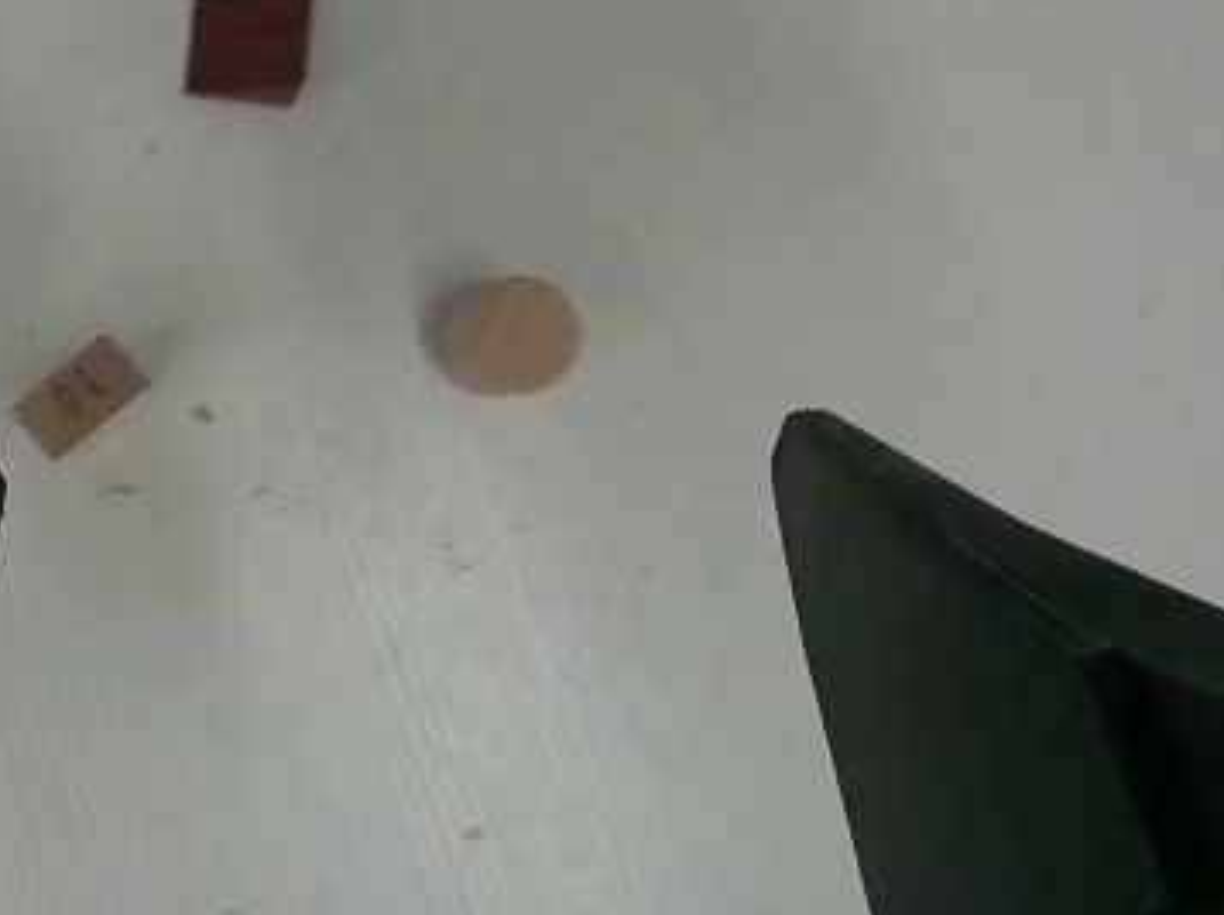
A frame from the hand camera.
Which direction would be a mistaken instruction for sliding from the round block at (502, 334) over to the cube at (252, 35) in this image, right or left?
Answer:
right
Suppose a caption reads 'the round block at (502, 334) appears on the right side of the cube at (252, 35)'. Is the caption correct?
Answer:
yes
